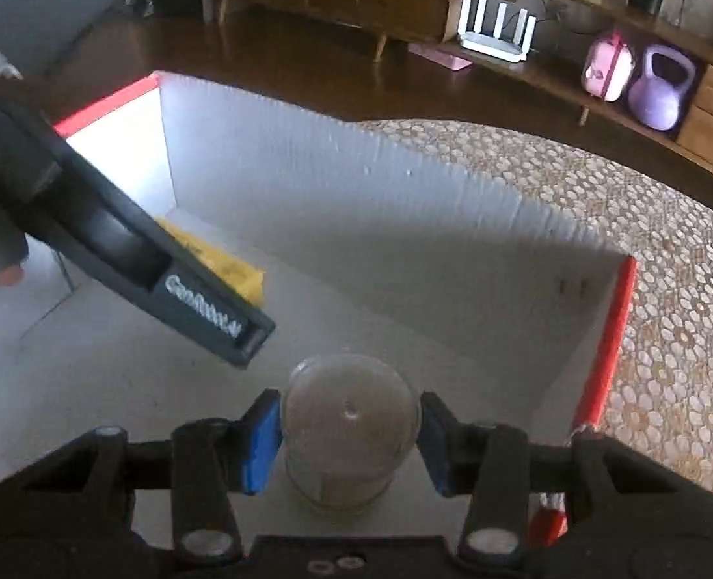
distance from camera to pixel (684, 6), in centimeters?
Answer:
117.5 cm.
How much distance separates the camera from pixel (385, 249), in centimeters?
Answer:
23.5 cm.
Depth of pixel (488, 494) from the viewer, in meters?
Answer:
0.069 m.
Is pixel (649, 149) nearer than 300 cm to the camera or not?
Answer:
Yes.
